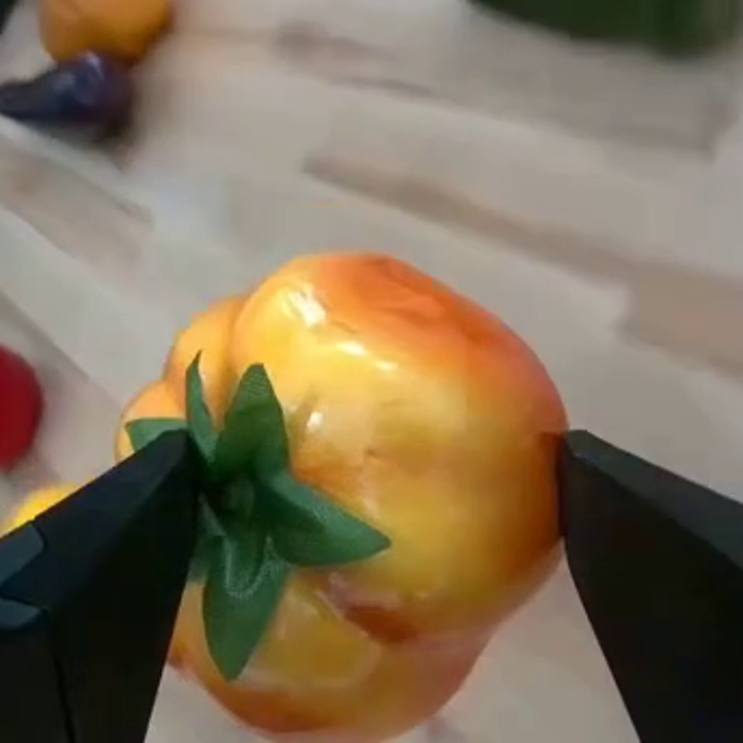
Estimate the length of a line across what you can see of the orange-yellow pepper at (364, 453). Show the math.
Physical size ≈ 7.2 cm
Edges: (189, 671), (482, 308)
Size in pixels = √((482 − 189)² + (671 − 308)²) = 466 px
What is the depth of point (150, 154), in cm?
37.9
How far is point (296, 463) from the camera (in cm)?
9.6
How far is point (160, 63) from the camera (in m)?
0.398
